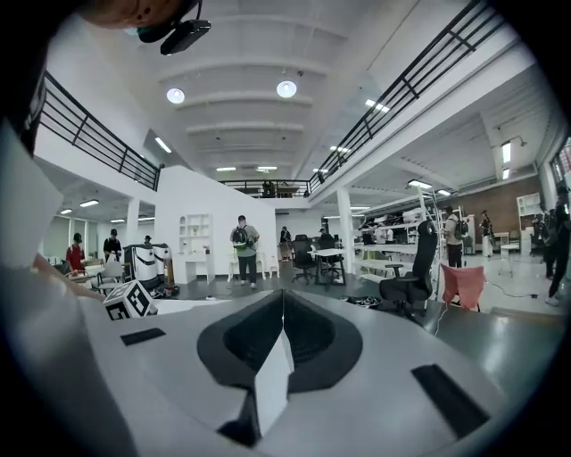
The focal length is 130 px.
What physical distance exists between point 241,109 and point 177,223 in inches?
182.59

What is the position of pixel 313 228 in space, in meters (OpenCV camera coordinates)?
(1.259, 0.154, 6.197)

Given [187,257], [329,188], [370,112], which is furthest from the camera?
[329,188]

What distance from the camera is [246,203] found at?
3757mm

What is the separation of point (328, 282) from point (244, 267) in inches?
76.91

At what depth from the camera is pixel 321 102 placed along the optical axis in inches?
144.67

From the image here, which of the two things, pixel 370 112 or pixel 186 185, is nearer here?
pixel 370 112

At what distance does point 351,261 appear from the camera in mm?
3168

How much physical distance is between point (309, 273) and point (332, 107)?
5.038 meters

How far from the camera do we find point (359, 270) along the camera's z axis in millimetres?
3488

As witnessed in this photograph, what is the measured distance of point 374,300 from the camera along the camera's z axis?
62.07 inches

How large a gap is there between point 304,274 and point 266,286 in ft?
3.109

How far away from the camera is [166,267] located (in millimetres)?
2636

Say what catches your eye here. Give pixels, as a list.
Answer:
- black office chair (410, 285)
- pink chair (464, 283)

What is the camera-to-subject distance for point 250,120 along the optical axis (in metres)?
4.684

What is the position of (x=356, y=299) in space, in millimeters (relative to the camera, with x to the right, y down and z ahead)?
(1002, 1060, 1673)

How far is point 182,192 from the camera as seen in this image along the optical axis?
131.55 inches

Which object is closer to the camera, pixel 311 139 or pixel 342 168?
pixel 342 168
